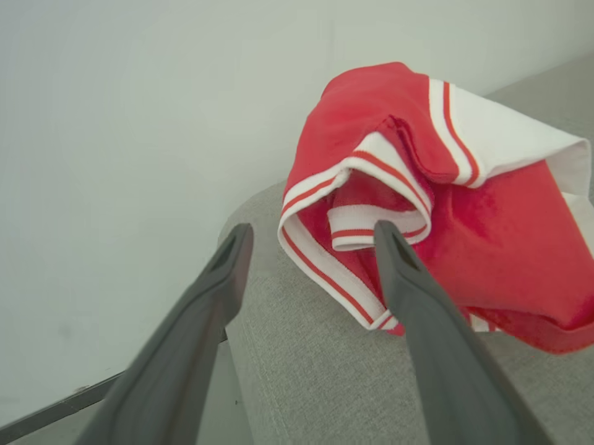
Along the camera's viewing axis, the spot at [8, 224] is 375 millimetres out.
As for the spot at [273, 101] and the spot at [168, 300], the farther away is the spot at [168, 300].
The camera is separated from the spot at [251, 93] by 379 millimetres.
